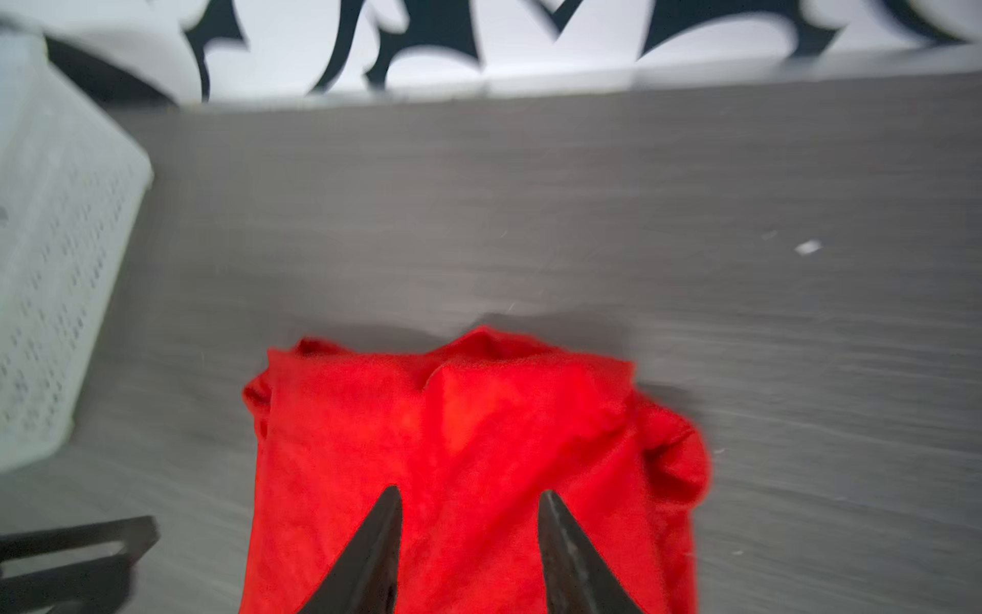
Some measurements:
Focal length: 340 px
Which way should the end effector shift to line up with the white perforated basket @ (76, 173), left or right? Left.
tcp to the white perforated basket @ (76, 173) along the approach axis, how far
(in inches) Estimated 9.9 inches.
